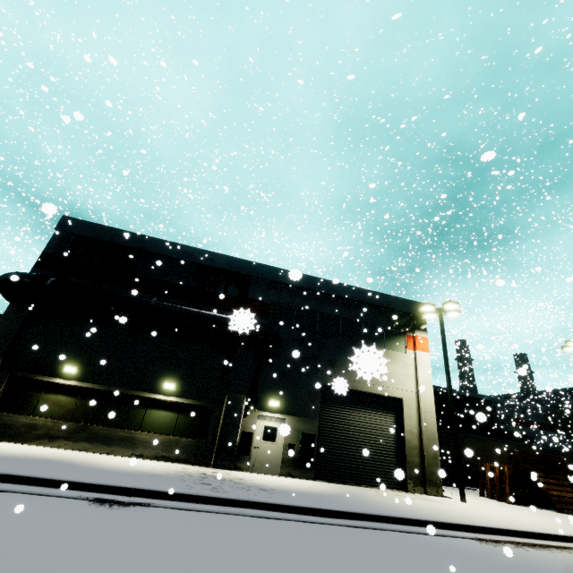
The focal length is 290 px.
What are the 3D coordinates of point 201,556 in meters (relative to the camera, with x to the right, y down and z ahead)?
(-1.38, 4.39, 4.66)

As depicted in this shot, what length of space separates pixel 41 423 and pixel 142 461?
5.03m

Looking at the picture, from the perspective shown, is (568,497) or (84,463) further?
(568,497)

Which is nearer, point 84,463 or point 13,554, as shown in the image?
point 13,554

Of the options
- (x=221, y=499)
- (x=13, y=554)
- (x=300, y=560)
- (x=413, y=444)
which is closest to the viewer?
(x=13, y=554)

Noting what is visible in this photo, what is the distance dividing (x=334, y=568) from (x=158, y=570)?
2921mm

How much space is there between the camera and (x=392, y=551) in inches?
247

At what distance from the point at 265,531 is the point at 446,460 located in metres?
22.3

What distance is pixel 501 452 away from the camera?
23.8 metres

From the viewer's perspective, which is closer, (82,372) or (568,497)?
(82,372)

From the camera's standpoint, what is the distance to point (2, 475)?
22.0 feet

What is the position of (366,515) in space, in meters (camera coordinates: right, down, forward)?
(2.28, 6.51, 8.16)

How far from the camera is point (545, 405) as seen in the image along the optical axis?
54.7 metres

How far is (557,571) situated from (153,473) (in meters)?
10.9

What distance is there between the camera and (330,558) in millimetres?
5379

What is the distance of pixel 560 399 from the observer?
173ft

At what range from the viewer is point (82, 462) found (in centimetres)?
938

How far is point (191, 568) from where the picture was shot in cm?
425

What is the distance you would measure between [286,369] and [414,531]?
29.2 ft

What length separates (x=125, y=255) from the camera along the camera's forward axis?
53.3ft

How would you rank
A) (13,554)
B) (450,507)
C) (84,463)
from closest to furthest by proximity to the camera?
(13,554), (84,463), (450,507)

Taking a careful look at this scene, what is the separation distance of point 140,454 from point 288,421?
691 centimetres

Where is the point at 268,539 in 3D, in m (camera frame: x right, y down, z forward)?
(-0.37, 5.16, 5.85)
